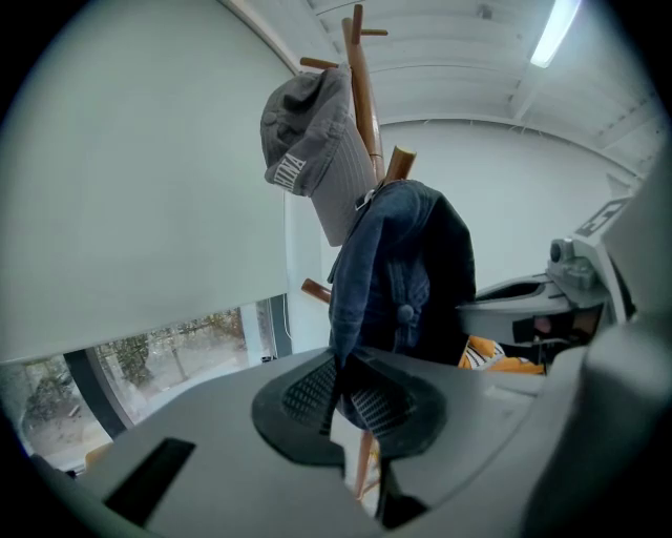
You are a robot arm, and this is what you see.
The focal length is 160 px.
[request] does the point at (332, 173) exceed 80 millimetres in distance from the camera
[reply] Yes.
[request] Depth estimate for the point at (245, 349), please. Use millimetres. Tell me briefly.
[reply] 990 millimetres, roughly.
[request] Where along the depth axis is the point at (196, 244), counting from the camera? Use millimetres. Tell me briefly.
[reply] Estimated at 416 millimetres.
[request] what's the real distance the point at (238, 284) to the point at (313, 287)
Use millimetres. Tell me briefly.
[reply] 533 millimetres
[request] Estimate depth: the point at (238, 284). Use millimetres. Tell me briefly.
[reply] Approximately 572 millimetres.
[request] what's the real distance the point at (245, 349) to the point at (332, 173)
Use millimetres. Tell me briefly.
[reply] Looks like 1283 millimetres.
[request] which one closer to camera, the point at (290, 246) or the point at (313, 287)? Tell me briefly.
[reply] Going with the point at (313, 287).
